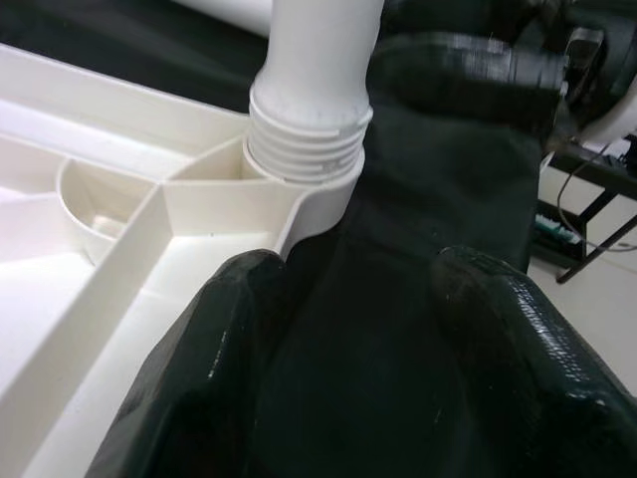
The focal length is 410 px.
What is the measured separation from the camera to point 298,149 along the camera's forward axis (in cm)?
16.9

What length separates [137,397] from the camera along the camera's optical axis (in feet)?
0.211

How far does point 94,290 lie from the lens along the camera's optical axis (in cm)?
12.8

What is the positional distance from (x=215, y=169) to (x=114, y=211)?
1.91 inches

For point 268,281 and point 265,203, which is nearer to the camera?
point 268,281

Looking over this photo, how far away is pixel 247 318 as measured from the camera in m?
0.071

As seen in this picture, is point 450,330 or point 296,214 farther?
point 296,214

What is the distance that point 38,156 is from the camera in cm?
16.8

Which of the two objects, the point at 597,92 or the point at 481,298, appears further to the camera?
the point at 597,92

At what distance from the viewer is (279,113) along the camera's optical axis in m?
0.165

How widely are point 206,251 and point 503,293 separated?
13.0 cm

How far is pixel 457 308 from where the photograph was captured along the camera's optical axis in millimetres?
83

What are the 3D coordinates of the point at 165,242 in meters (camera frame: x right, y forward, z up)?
(-0.066, 0.170, -0.003)

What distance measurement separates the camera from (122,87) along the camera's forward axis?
19.0cm

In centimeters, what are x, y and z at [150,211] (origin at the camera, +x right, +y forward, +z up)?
(-6.7, 15.7, 0.9)

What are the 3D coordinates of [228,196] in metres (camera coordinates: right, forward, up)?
(-0.039, 0.169, 0.016)

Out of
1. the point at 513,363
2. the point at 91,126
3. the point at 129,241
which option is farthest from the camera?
the point at 91,126

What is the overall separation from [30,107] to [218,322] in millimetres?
202

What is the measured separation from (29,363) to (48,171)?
9.8cm

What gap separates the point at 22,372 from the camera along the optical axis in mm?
104

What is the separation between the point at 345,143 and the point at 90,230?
10.7 cm

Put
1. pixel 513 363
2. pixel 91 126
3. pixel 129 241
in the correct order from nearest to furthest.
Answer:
pixel 513 363
pixel 129 241
pixel 91 126

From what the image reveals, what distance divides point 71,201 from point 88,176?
1.2 centimetres
